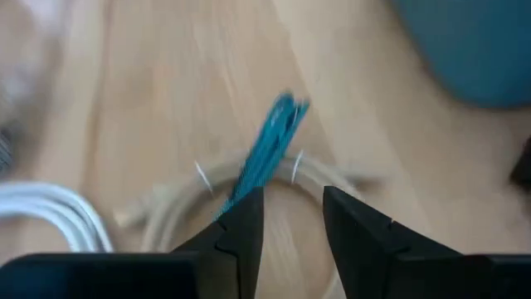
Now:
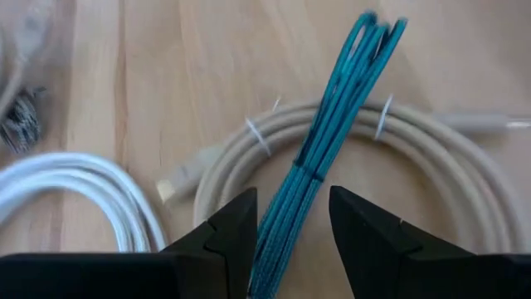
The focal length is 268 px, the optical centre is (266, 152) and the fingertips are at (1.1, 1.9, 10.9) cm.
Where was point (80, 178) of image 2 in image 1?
[47, 206]
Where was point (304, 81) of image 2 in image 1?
[245, 134]
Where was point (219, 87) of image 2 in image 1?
[177, 135]
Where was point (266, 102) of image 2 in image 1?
[214, 149]
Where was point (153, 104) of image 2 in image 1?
[120, 146]
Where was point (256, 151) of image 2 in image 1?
[200, 188]
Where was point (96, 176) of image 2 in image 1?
[63, 205]
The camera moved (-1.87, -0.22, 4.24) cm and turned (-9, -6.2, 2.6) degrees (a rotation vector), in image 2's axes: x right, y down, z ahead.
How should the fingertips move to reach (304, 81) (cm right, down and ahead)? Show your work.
Same point in image 1: (245, 134)
Lens distortion: small
Without the rotation = (245, 134) rotated by (9, 6.2, -2.6) degrees = (272, 91)
Shift in x = 272 - 304 = -32 px
Pixels from centre = 272 - 266 = 6 px
Depth = (focal length · move right - pixels from centre · move ahead) / shift = (268 · (-1.87) - 6 · 4.24) / (-32) = (-501.16 - 25.44) / (-32) = -526.6 / (-32) = 16.5 cm
Right of the camera = (x - centre x) · depth / focal length = (304 - 266) · 16.5 / 268 = 2.3 cm
Down from the camera = (y - centre y) · depth / focal length = (81 - 152) · 16.5 / 268 = -4.4 cm
From the fingertips = (right, down, depth) - fingertips = (2.3, -4.4, 16.5) - (1.1, 1.9, 10.9) = (1.2, -6.3, 5.6) cm
Is that point where the fingertips would close? no
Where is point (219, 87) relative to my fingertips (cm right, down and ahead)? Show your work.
Same point in image 1: (177, 135)
Lens distortion: small
Without the rotation = (177, 135) rotated by (9, 6.2, -2.6) degrees = (205, 97)
Shift in x = 205 - 219 = -14 px
Pixels from centre = 205 - 266 = -61 px
Depth = (focal length · move right - pixels from centre · move ahead) / shift = (268 · (-1.87) - (-61) · 4.24) / (-14) = (-501.16 - (-258.64)) / (-14) = -242.52 / (-14) = 17.3 cm
Right of the camera = (x - centre x) · depth / focal length = (219 - 266) · 17.3 / 268 = -3.0 cm
Down from the camera = (y - centre y) · depth / focal length = (87 - 152) · 17.3 / 268 = -4.2 cm
From the fingertips = (right, down, depth) - fingertips = (-3.0, -4.2, 17.3) - (1.1, 1.9, 10.9) = (-4.1, -6.1, 6.4) cm
Is that point where the fingertips would close? no
